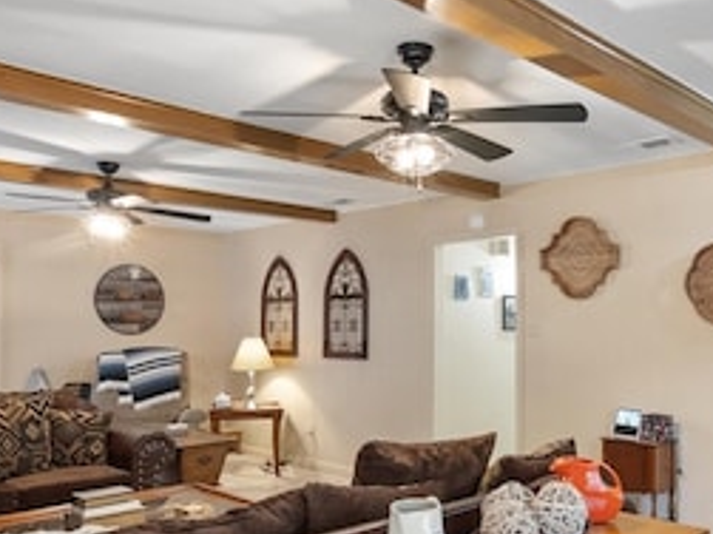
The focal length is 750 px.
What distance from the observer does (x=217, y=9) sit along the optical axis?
2566mm

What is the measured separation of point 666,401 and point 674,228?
1014 millimetres

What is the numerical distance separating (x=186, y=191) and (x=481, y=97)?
9.72 feet

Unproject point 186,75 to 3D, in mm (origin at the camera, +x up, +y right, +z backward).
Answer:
(761, -666, -3214)

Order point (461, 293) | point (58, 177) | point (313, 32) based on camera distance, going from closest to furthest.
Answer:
point (313, 32)
point (58, 177)
point (461, 293)

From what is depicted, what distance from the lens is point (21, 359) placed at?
667 centimetres

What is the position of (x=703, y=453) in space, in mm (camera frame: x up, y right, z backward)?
(-1054, 1969, -3944)

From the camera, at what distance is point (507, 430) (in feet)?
19.5

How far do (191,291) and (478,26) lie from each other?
19.0 ft

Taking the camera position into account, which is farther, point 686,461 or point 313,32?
point 686,461

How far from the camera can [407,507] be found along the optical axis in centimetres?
161

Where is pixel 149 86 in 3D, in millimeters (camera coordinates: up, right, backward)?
(751, -857, -3390)

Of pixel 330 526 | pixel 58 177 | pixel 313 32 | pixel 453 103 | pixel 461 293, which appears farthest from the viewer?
pixel 461 293

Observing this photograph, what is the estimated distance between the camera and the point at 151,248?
24.6 feet

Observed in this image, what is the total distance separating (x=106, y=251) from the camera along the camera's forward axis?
7209mm

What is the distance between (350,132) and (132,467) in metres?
2.43

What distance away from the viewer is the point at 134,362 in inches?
281

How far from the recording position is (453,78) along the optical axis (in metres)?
3.12

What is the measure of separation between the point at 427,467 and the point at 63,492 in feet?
8.92

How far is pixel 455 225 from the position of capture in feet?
18.3

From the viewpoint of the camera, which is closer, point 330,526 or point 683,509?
point 330,526

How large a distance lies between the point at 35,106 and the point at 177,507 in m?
1.87

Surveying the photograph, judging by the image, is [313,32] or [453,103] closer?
[313,32]
